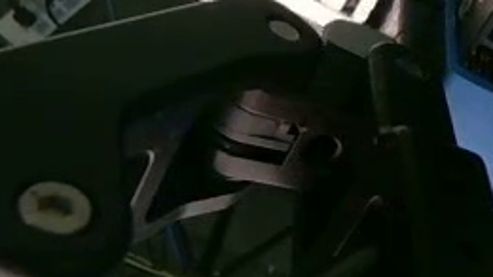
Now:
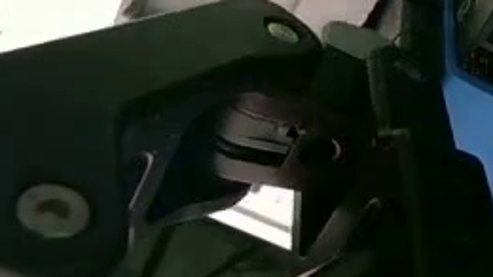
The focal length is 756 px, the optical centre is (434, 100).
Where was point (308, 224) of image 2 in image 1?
on the gripper
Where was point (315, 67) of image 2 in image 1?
on the gripper
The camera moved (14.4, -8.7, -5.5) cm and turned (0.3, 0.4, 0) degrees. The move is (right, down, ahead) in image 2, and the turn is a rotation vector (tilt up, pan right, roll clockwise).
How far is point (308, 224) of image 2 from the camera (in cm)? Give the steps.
In image 1: it moves with the camera, so can't triangulate
Depth by eye ≈ 10.7 cm
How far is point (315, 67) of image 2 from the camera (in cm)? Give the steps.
In image 1: it moves with the camera, so can't triangulate
Depth by eye ≈ 11.0 cm
